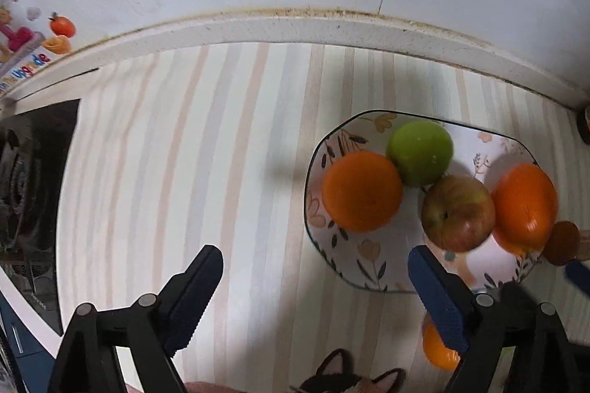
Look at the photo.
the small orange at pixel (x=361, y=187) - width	6 centimetres
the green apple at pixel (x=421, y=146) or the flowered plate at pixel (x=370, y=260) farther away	The flowered plate
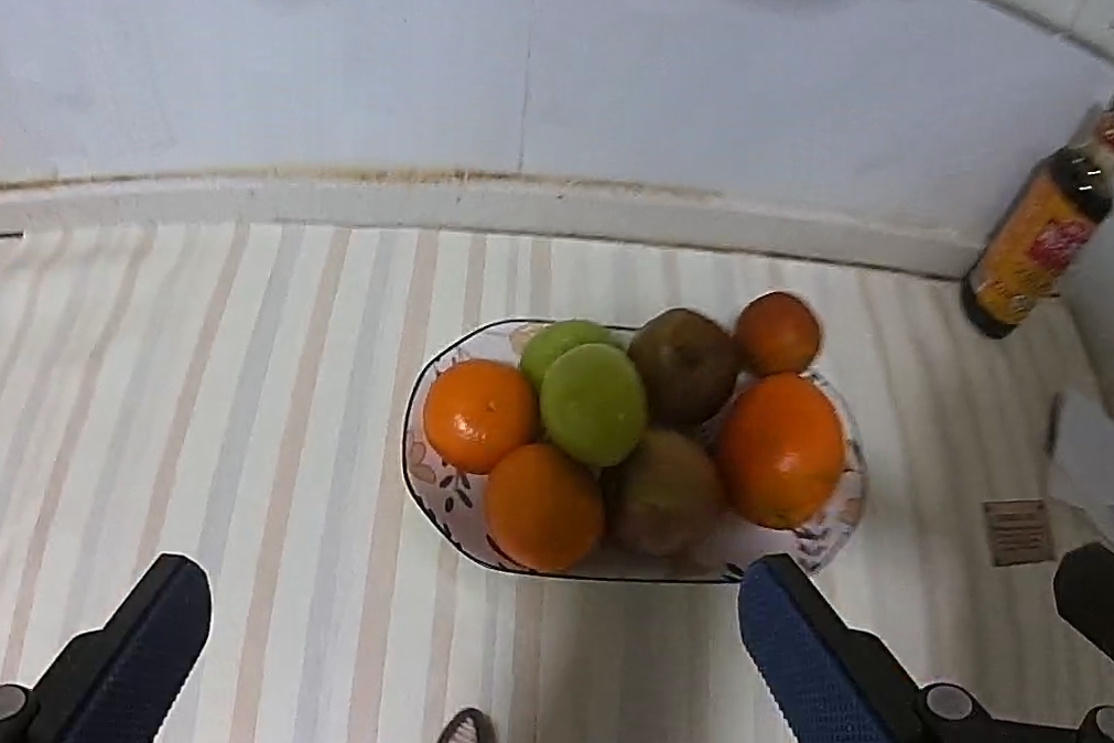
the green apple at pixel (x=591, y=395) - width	5 centimetres
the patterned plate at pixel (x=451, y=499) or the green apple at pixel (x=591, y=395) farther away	The patterned plate
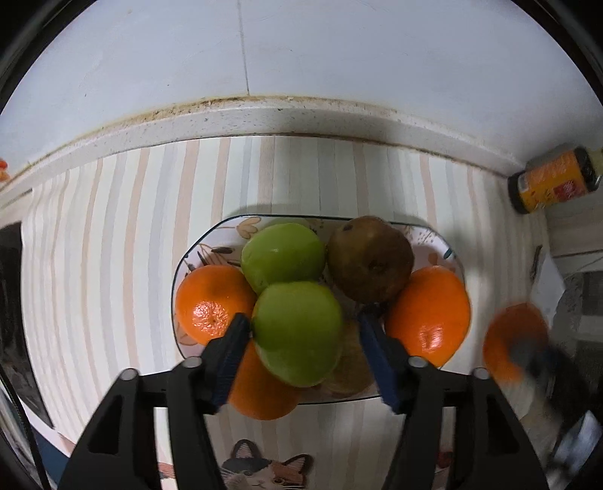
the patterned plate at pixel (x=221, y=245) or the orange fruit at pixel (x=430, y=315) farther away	The patterned plate
